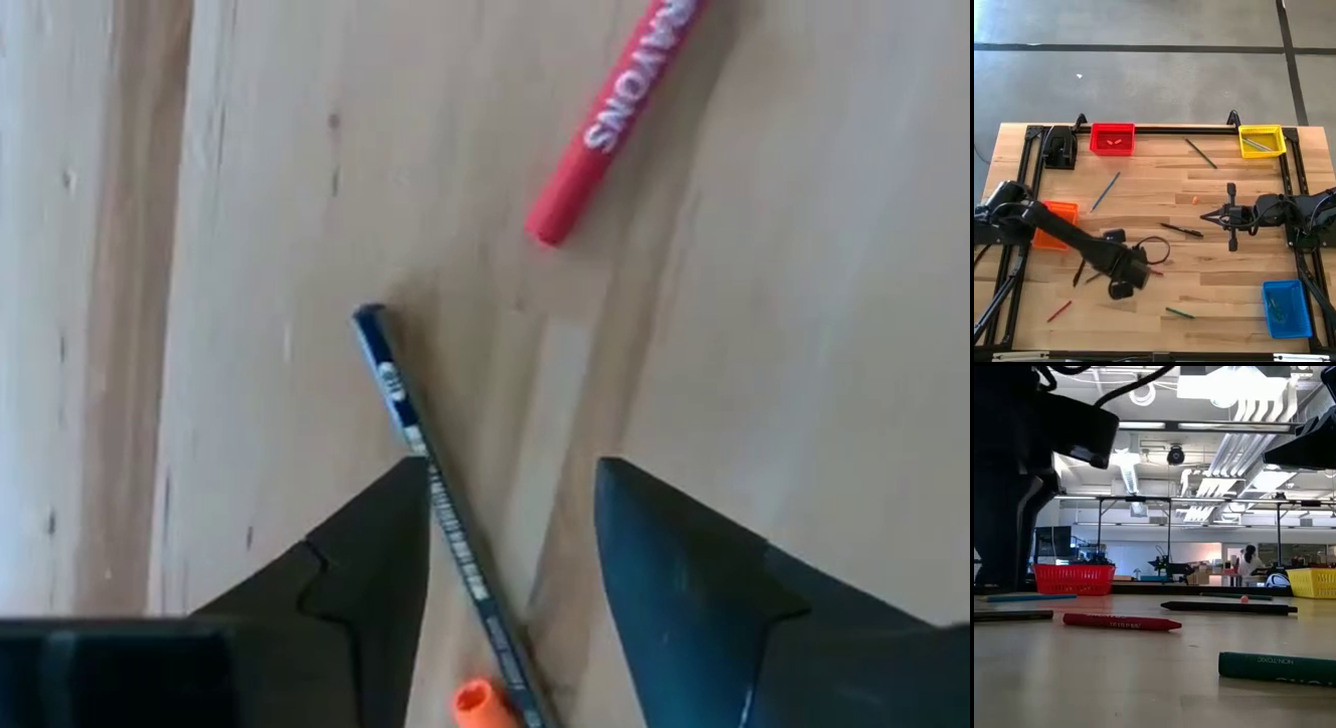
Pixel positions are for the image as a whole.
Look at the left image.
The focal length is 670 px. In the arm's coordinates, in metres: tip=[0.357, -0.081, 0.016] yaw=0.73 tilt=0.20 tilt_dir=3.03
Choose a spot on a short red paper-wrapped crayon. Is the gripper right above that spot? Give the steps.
Short red paper-wrapped crayon: at (611, 120)
Where the gripper would land: (532, 431)
Offset right in the picture ≈ 0.014 m
Offset up in the picture ≈ 0.062 m
Picture right, in the arm's axes = (cos(yaw), sin(yaw)) = (cos(0.73), sin(0.73)) = (0.745, 0.667)
Picture up, in the arm's axes = (-sin(yaw), cos(yaw)) = (-0.667, 0.745)
Move = offset right × picture right + offset up × picture up = 0.014 × (0.745, 0.667) + 0.062 × (-0.667, 0.745) = (-0.031, 0.056) m
Goal = tip + move = (0.357, -0.081) + (-0.031, 0.056) = (0.326, -0.025) m
Distance to move = √((-0.031)² + 0.056²) = 0.064 m
Lined up (within 0.02 m)? 0.064 ≥ 0.02, so no
